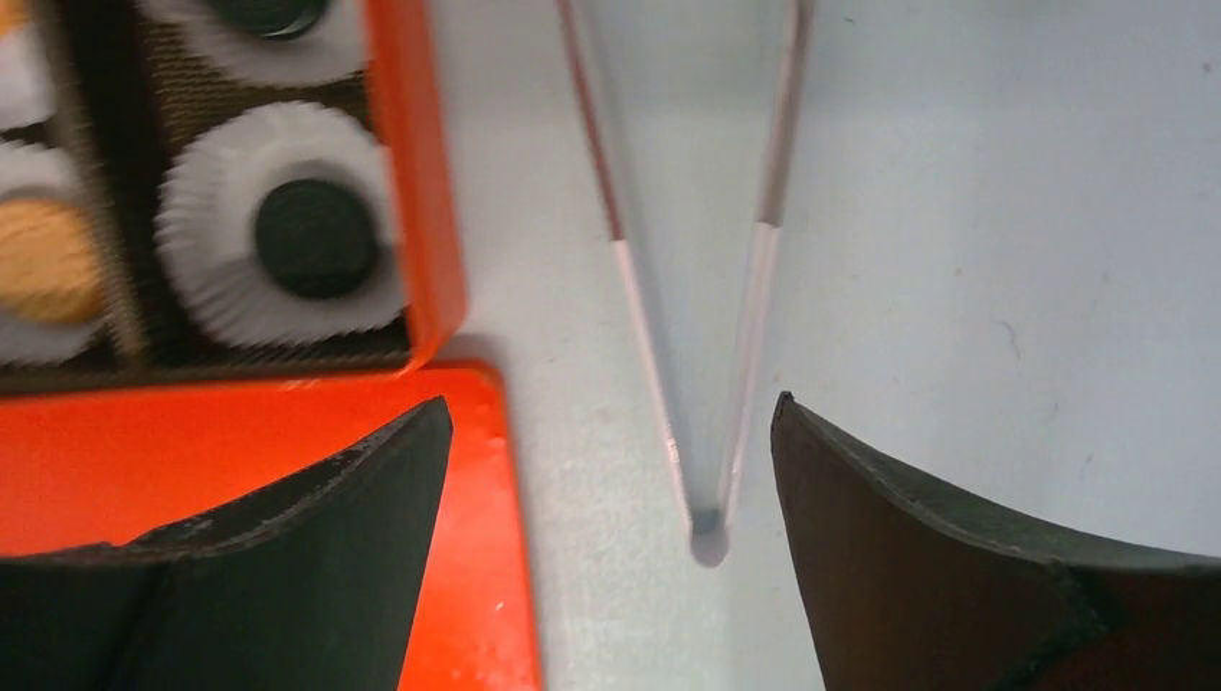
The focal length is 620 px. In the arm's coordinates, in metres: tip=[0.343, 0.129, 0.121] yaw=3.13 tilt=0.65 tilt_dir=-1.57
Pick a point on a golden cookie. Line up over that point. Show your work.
Golden cookie: pixel (48, 252)
Going straight down, the gripper lands at: (613, 321)
Offset right in the image ≈ -0.213 m
Offset up in the image ≈ 0.032 m
Image right, in the arm's axes = (cos(yaw), sin(yaw)) = (cos(3.13), sin(3.13)) = (-1.000, 0.012)
Image up, in the arm's axes = (-sin(yaw), cos(yaw)) = (-0.012, -1.000)
Move = offset right × image right + offset up × image up = -0.213 × (-1.000, 0.012) + 0.032 × (-0.012, -1.000) = (0.213, -0.035) m
Goal = tip + move = (0.343, 0.129) + (0.213, -0.035) = (0.556, 0.094) m
Distance to move = √(0.213² + (-0.035)²) = 0.216 m
Lined up before the move (within 0.02 m)? 0.216 ≥ 0.02, so no
